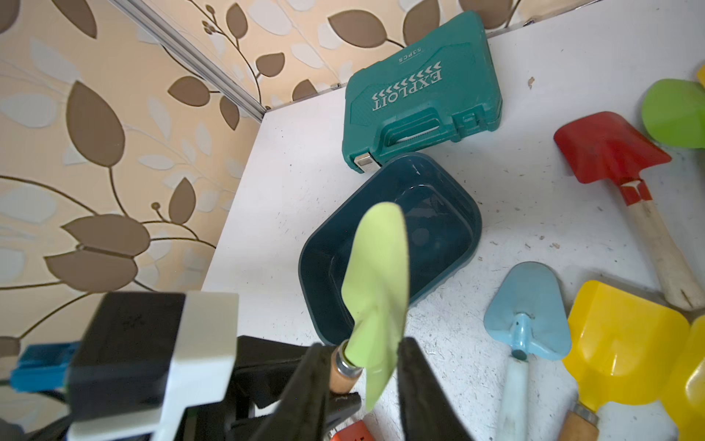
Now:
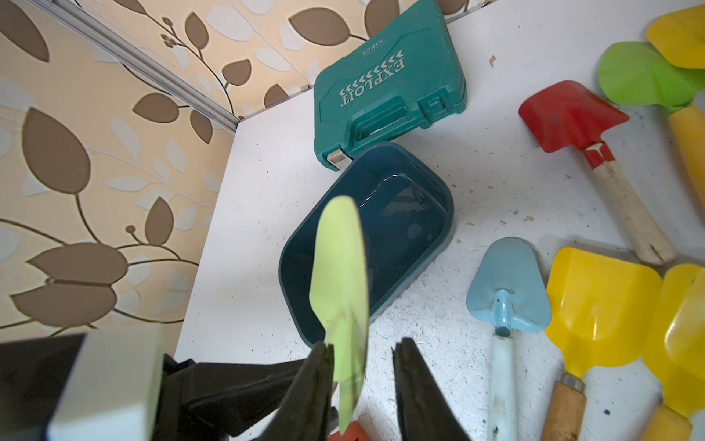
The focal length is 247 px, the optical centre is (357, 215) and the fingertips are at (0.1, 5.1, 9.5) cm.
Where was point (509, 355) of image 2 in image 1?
[524, 378]
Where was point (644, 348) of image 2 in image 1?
[663, 390]
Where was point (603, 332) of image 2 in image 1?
[622, 369]
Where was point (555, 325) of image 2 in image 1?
[573, 355]
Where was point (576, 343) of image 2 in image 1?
[593, 375]
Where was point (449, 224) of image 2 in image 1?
[476, 243]
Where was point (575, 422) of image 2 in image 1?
out of view
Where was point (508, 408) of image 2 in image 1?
[518, 430]
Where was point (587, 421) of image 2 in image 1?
out of view
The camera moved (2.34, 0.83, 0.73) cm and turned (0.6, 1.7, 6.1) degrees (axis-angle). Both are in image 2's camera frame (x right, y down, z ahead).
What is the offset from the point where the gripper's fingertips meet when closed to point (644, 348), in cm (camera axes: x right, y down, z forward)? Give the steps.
Match in image 1: (663, 390)
Lens distortion: small
With the camera's turn undone = (663, 390) rotated by (-0.6, -1.7, -6.1) degrees = (663, 355)
Parallax in x = 663 - 644 = 19 px
Pixels from centre = 663 - 357 = 306 px
Depth = (focal length * move right - pixels from centre * move ahead) / parallax = (247 * 2.34 - 306 * 0.73) / 19 = (577.98 - 223.38) / 19 = 354.6 / 19 = 18.7 cm
Right of the camera ≈ 21.7 cm
Down from the camera ≈ 9.5 cm
From the fingertips = (right, down, depth) - fingertips = (21.7, 9.5, 18.7) - (0.1, 5.1, 9.5) = (21.6, 4.4, 9.2) cm
Is that point where the fingertips would close? no
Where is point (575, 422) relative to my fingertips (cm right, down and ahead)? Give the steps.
Match in image 1: out of view, so can't triangulate
Depth ≈ 19.5 cm
Right of the camera ≈ 17.2 cm
Down from the camera ≈ 15.3 cm
From the fingertips = (right, down, depth) - fingertips = (17.2, 15.3, 19.5) - (0.1, 5.1, 9.5) = (17.1, 10.2, 10.0) cm
Is that point where the fingertips would close? no
